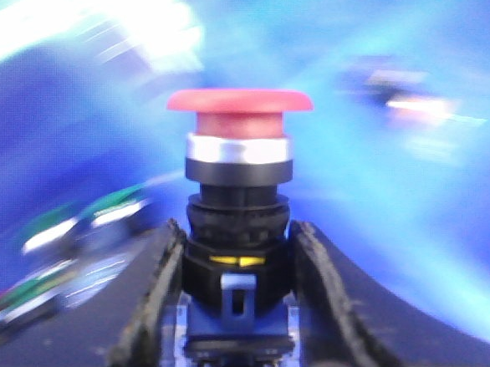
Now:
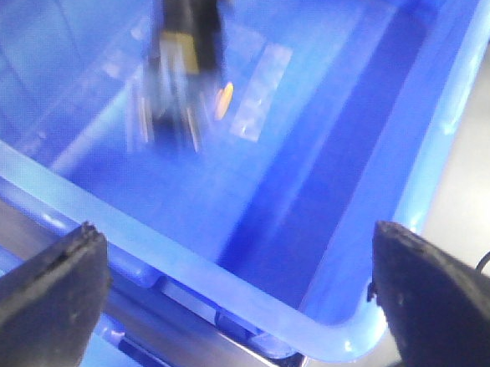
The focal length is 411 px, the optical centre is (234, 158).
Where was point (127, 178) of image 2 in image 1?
hidden
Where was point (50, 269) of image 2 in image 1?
on the gripper
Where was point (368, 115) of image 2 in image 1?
out of view
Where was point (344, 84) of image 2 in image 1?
out of view
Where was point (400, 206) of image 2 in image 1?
out of view
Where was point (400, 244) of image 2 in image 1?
on the gripper
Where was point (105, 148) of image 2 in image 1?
hidden
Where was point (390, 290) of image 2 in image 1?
on the gripper
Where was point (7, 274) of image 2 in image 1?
on the gripper
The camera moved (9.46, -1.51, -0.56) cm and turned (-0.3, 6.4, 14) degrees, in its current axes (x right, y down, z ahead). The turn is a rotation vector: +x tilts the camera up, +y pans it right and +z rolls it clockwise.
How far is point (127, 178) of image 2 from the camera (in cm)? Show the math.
In image 1: hidden, so can't triangulate
Depth by eye ~ 39.4 cm
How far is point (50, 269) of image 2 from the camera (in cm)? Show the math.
In image 1: it moves with the camera, so can't triangulate
Depth by eye ~ 8.7 cm
